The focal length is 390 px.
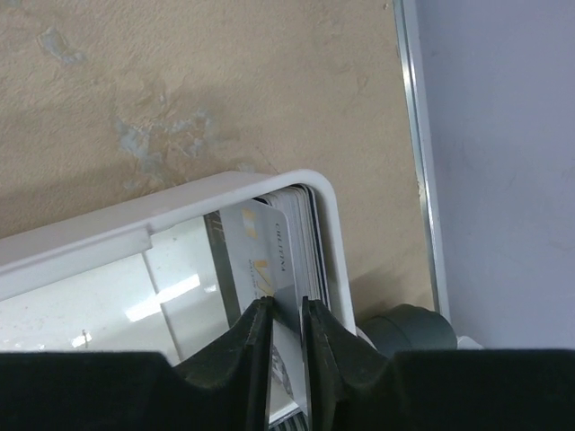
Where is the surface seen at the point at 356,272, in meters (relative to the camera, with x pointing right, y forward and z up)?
(0.043, 0.243, -0.036)

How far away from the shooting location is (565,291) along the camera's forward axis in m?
0.25

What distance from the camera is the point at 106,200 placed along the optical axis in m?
0.17

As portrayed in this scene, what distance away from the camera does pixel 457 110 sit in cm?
26.7

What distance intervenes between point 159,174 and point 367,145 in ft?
0.39

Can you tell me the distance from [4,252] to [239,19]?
133 millimetres

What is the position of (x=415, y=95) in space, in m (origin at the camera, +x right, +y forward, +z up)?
(0.083, 0.253, 0.078)

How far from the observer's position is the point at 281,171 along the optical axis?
0.20 metres

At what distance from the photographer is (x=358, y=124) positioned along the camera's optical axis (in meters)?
0.22

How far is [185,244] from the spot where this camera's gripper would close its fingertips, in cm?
6.6

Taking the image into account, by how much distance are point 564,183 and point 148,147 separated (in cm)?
23.4

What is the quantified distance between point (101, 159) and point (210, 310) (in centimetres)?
8.9

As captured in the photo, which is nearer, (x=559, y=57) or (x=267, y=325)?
(x=267, y=325)

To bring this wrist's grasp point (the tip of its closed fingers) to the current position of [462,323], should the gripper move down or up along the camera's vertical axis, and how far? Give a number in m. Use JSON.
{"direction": "down", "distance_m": 0.059}

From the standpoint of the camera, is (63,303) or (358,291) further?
(358,291)

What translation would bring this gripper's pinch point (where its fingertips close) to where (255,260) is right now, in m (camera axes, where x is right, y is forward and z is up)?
(-0.012, 0.010, 0.020)

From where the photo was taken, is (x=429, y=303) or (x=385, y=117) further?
(x=429, y=303)

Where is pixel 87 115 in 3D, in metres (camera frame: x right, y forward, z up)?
(-0.080, 0.156, 0.040)

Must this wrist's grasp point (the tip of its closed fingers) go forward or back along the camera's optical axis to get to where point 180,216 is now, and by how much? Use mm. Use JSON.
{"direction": "back", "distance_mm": 20}

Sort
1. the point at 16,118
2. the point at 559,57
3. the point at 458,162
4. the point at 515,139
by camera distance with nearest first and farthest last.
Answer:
1. the point at 16,118
2. the point at 559,57
3. the point at 515,139
4. the point at 458,162

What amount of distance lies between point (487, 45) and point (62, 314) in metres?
0.27

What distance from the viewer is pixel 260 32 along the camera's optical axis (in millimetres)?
183

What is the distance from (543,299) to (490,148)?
11.3 cm

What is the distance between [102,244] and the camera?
0.12 m

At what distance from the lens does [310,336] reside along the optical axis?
0.11 meters

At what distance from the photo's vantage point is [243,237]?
0.523 feet

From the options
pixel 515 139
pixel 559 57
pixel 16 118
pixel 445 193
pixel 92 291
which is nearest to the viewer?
pixel 16 118
